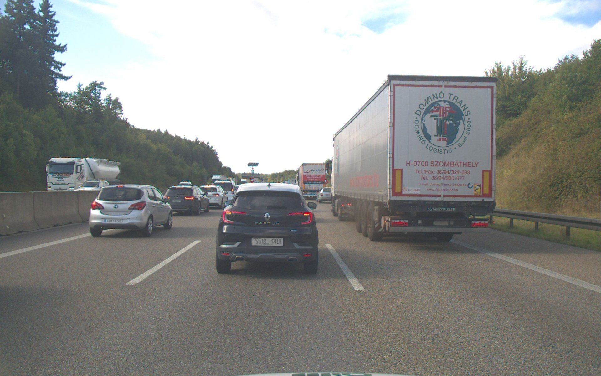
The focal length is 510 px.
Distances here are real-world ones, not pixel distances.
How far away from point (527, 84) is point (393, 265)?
161 ft

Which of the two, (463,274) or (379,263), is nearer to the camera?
(463,274)

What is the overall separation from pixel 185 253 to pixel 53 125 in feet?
249

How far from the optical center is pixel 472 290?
302 inches

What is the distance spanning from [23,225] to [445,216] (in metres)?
12.5

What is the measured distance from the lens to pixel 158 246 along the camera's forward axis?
497 inches

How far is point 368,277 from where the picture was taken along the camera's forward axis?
28.4ft

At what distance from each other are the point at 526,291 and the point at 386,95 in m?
5.67

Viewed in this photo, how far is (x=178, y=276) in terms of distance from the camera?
27.8ft

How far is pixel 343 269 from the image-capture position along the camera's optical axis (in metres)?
9.38

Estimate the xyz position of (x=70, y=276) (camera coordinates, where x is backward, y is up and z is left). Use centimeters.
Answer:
(-846, -145, 394)

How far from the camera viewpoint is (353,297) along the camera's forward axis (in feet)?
23.2

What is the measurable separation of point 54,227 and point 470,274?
14.1 m

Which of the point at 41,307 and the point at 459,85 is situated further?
the point at 459,85

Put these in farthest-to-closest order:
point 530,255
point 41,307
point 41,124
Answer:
1. point 41,124
2. point 530,255
3. point 41,307

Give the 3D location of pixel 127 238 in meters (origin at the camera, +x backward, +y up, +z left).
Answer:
(-14.41, -1.45, 5.07)

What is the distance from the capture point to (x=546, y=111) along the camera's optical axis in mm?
41385

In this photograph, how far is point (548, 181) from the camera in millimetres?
23374

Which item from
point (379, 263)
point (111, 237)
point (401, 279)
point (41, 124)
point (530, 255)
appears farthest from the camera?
point (41, 124)

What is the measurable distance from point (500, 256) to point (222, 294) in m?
7.06

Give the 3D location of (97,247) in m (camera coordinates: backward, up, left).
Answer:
(-12.09, -1.43, 4.97)

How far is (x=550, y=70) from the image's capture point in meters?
55.2

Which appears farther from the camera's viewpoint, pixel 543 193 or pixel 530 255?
pixel 543 193
